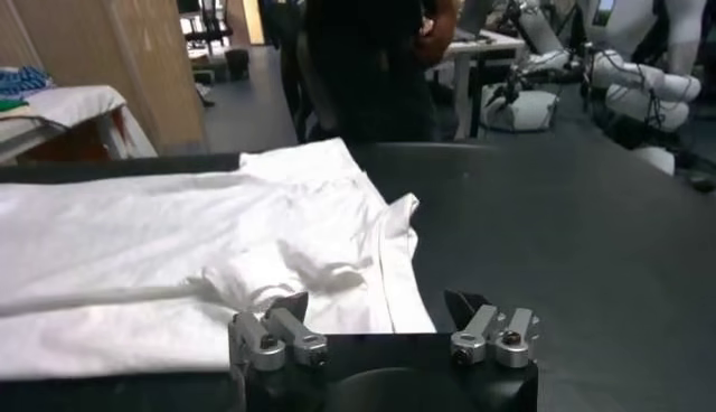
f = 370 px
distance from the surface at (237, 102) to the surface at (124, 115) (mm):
2916
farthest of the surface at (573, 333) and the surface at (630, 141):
surface at (630, 141)
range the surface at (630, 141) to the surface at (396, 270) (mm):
1952
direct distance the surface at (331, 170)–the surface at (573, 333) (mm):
347
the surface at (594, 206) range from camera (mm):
408
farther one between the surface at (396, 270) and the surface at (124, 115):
surface at (124, 115)
